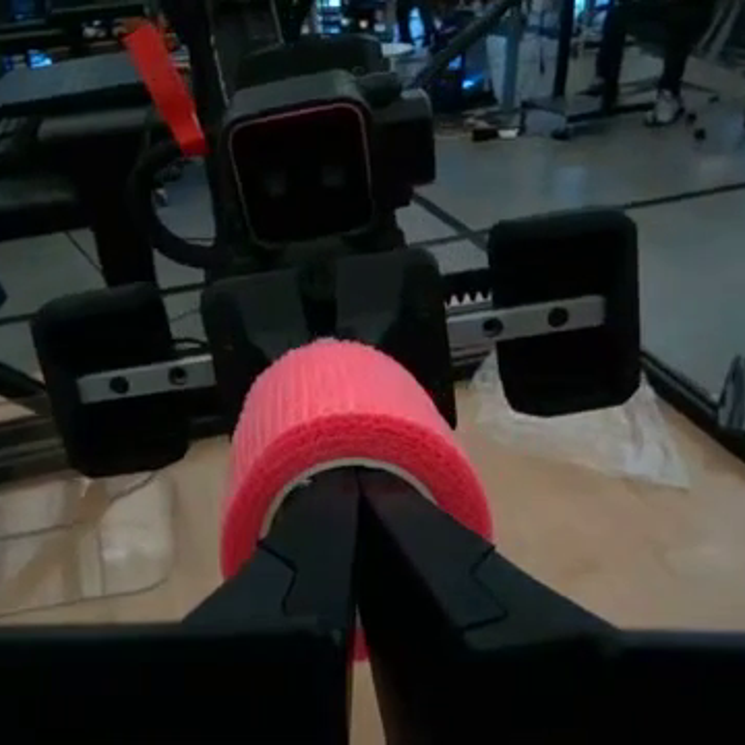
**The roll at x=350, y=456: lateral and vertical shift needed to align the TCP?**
1 mm to the left, 6 mm up.

